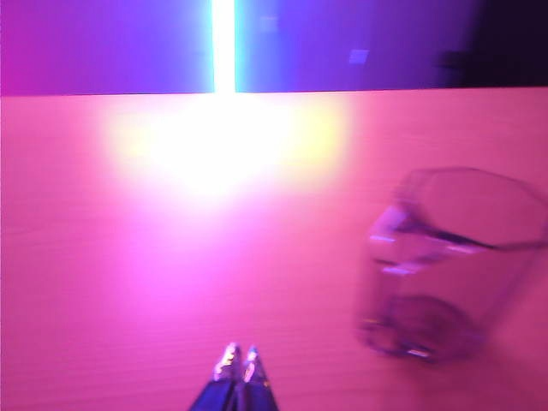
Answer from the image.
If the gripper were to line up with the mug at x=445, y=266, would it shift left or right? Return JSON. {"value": "right"}
